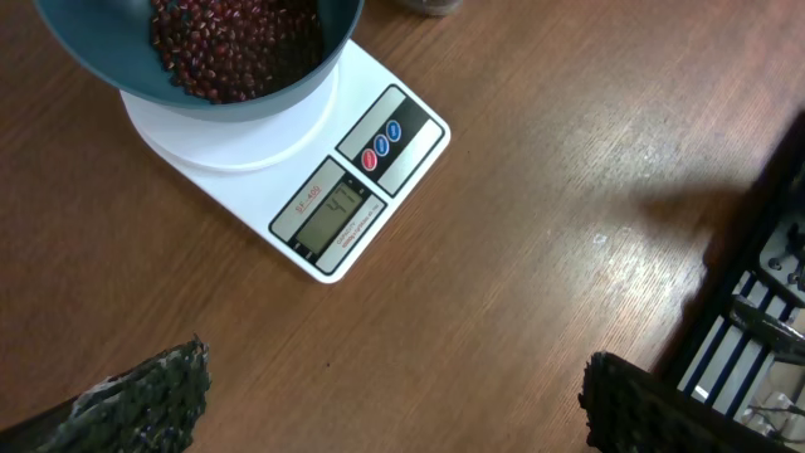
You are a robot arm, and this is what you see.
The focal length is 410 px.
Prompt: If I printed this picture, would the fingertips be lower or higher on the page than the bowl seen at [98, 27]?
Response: Lower.

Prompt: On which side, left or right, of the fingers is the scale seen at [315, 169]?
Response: Left.

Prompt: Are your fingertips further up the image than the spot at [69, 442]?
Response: Yes.

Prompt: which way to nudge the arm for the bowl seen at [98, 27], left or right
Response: Left.

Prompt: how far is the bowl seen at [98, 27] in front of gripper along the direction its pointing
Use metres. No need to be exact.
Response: 0.19 m.

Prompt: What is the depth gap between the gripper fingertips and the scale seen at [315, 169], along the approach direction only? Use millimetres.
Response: 207 mm.

